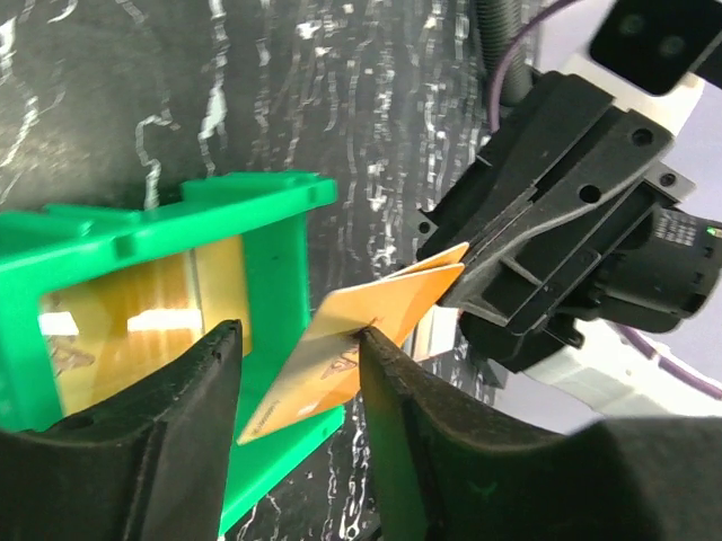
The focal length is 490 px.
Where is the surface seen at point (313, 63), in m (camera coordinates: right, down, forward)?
(-0.032, -0.134, 0.316)

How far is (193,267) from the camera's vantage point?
0.234 m

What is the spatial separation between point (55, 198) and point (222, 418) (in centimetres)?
12.2

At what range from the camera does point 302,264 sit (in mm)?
257

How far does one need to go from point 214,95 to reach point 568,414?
83.5cm

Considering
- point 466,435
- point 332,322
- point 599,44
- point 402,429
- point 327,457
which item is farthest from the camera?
point 327,457

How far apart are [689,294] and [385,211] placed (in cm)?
22.5

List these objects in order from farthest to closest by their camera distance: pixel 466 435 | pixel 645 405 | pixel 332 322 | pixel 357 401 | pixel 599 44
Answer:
pixel 357 401
pixel 645 405
pixel 599 44
pixel 332 322
pixel 466 435

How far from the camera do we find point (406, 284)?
140 mm

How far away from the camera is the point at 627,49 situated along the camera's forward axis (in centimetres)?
22.4

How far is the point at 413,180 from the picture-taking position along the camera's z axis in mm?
476

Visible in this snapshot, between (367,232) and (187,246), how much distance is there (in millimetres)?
270

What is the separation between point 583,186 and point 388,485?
0.484 ft

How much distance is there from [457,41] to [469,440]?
1.771ft

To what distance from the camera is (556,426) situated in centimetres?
88.7

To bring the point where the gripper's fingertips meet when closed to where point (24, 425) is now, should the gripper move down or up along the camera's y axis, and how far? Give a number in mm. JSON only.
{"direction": "down", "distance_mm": 18}

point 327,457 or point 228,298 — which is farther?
point 327,457

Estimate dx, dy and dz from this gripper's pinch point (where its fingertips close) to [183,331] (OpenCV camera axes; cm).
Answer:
(-6.8, 1.1, 8.3)

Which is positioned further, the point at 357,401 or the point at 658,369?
the point at 357,401

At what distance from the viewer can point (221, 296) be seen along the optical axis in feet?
0.839

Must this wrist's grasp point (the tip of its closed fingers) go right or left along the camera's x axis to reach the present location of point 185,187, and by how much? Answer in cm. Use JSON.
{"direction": "left", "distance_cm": 6.5}

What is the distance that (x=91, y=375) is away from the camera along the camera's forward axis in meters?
0.187

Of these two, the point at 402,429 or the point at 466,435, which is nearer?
the point at 466,435

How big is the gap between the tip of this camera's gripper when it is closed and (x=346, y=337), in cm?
1.7

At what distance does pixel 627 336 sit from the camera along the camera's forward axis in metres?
0.361

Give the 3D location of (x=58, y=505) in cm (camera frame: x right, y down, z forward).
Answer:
(-3.1, 2.4, 4.7)

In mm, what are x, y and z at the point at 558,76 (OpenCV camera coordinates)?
(85, -85, 223)
